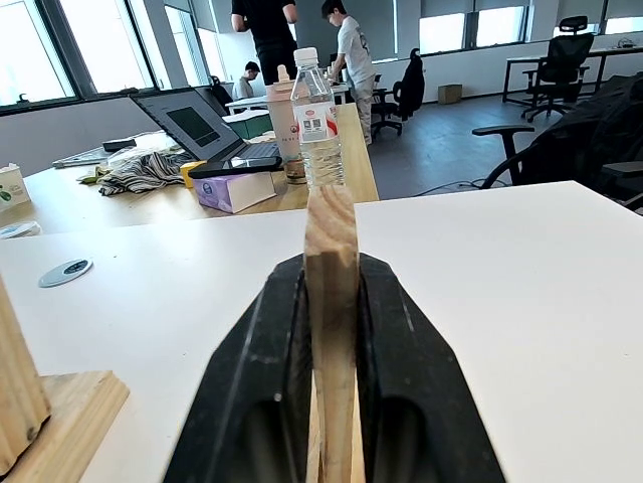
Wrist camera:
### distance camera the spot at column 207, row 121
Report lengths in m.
around 0.923m

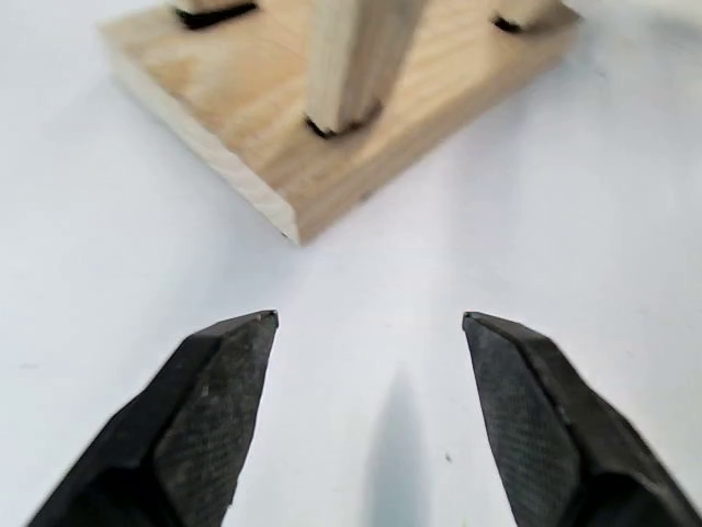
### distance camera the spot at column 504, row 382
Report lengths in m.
around 0.075m

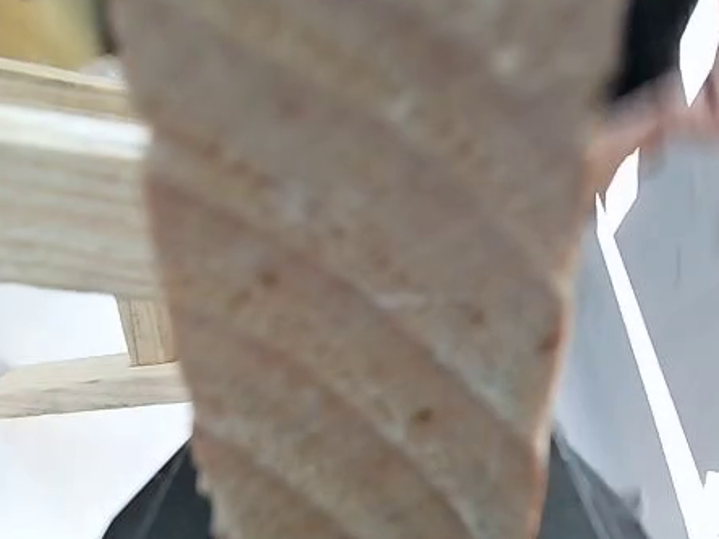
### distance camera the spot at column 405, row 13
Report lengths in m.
around 0.046m

